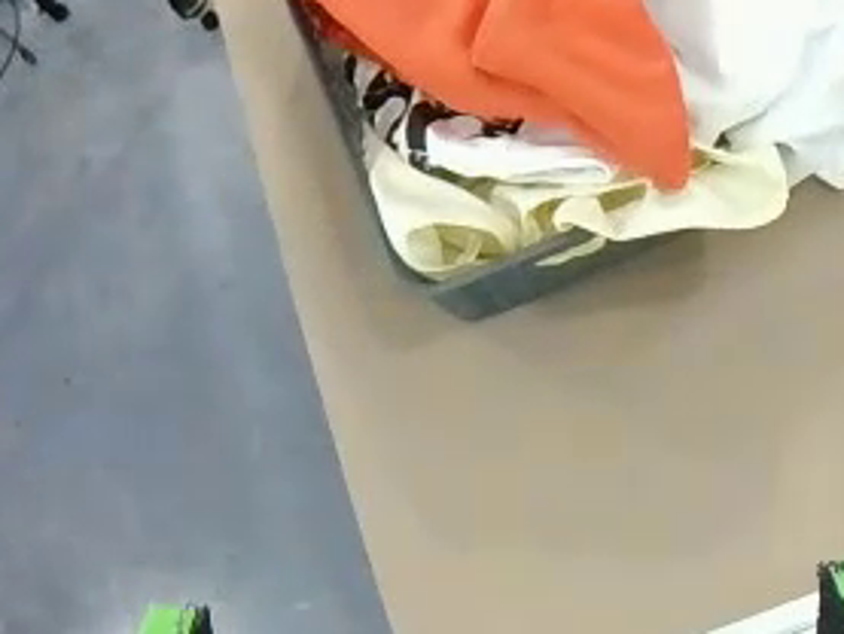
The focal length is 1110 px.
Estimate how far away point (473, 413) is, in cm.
66.3
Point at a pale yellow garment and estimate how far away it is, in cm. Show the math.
Position in the image: (452, 224)
Edges: (377, 203), (779, 215)
Apparent size = √((779 − 377)² + (215 − 203)²) = 402 px
Physical size ≈ 19.9 cm
Depth = focal length × physical size / apparent size = 1110 × 19.9 / 402 = 54.9 cm
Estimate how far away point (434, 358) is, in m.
0.674
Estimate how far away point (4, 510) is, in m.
1.614
